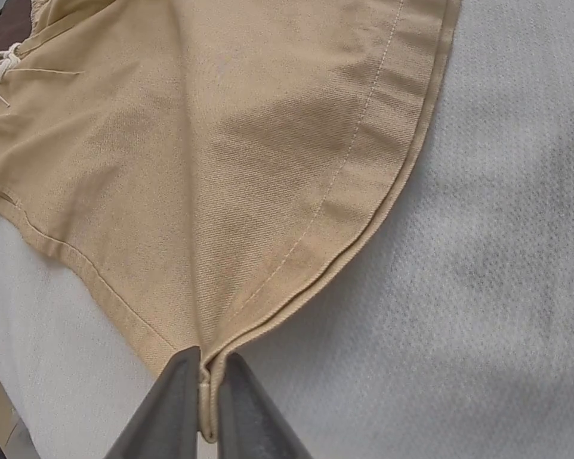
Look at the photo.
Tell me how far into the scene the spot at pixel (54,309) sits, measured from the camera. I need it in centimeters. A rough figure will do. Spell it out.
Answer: Sixteen centimetres
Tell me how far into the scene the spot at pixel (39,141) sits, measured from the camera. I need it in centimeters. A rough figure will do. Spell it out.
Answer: Eighteen centimetres
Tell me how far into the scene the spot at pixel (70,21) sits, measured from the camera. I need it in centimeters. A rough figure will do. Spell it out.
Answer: Twenty centimetres
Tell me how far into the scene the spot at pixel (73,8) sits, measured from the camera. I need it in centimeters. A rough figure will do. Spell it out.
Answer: Twenty centimetres
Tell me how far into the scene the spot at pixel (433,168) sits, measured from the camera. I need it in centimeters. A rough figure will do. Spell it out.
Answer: Ten centimetres
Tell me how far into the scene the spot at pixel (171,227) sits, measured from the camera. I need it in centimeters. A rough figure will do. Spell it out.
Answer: Thirteen centimetres
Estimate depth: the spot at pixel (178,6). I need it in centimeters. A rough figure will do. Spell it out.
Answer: Fifteen centimetres
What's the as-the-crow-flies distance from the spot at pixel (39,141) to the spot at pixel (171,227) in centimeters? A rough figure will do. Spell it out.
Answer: Fifteen centimetres
